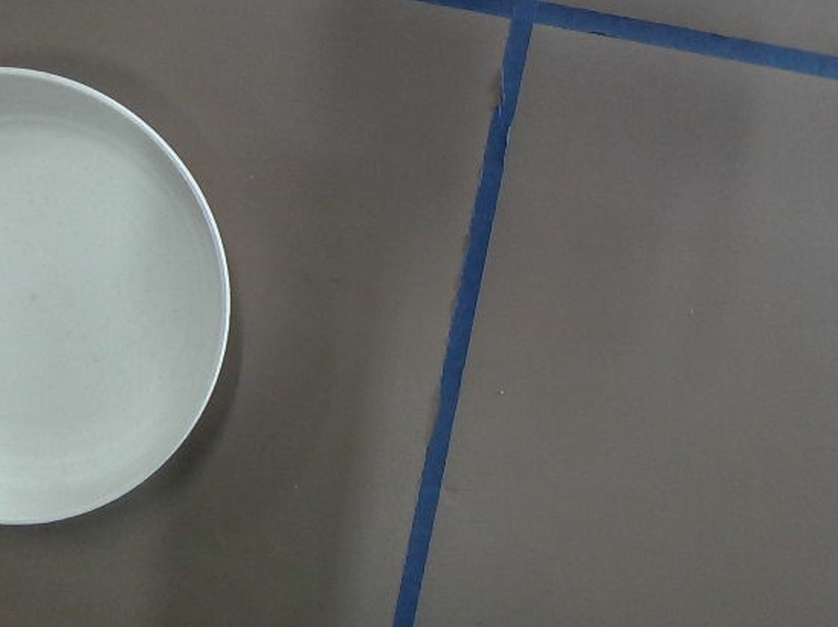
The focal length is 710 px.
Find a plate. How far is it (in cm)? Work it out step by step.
Location: (103, 287)
Edges: (101, 93), (101, 504)
Size in the image = 504 - 93 = 411 px
Physical size ≈ 18.5 cm
Distance from the camera = focal length · physical size / size in the image = 710 · 18.5 / 411 = 32.0 cm
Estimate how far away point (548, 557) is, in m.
0.333
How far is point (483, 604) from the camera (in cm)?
33.5
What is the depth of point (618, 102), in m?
0.317
